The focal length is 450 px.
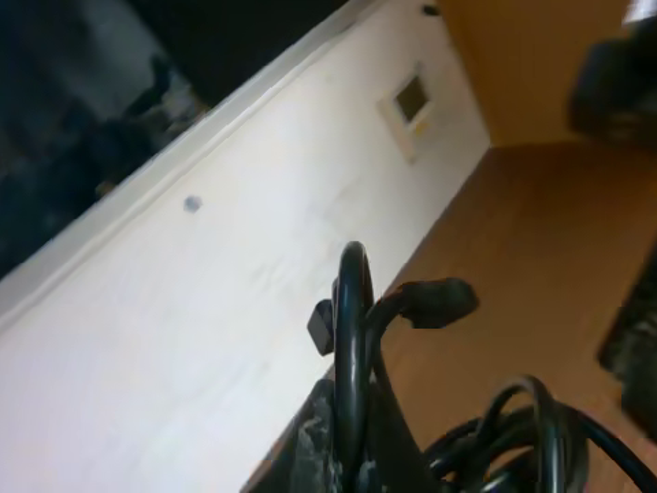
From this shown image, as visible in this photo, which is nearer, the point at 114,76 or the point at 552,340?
the point at 552,340

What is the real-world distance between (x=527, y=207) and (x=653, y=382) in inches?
26.82

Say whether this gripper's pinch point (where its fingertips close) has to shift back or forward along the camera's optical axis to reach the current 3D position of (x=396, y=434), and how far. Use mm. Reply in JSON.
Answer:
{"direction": "back", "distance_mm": 27}

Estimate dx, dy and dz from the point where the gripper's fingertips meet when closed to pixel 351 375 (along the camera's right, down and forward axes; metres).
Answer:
(-0.001, -0.010, -0.013)

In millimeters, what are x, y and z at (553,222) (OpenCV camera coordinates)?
(351, -37, 667)

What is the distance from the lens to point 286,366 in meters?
0.648

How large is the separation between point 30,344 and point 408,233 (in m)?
0.562

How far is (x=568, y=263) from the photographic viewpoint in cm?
59.3

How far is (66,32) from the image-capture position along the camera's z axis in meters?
1.180

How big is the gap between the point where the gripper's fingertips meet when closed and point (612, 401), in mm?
462

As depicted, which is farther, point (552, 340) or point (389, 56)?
point (389, 56)

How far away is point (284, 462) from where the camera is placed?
0.063 metres

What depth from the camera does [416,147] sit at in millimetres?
780

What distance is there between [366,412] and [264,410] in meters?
0.597

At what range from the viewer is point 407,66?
0.756 meters

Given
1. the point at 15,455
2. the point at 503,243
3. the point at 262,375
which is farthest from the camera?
the point at 503,243

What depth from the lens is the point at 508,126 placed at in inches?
34.38

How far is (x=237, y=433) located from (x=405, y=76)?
0.618 m

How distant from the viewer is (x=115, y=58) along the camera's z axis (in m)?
1.234

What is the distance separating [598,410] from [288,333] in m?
0.398

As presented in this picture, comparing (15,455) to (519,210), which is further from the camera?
(519,210)

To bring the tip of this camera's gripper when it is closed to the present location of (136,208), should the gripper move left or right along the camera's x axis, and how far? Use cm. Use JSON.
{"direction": "left", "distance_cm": 22.1}

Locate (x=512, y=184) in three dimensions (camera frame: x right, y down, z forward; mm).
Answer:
(338, -114, 793)

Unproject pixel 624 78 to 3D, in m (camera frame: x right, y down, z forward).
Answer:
(0.101, -0.057, 0.144)

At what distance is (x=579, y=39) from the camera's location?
679 mm

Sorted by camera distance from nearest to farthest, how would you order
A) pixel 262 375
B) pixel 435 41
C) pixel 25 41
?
pixel 262 375, pixel 435 41, pixel 25 41

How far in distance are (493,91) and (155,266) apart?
0.692 meters
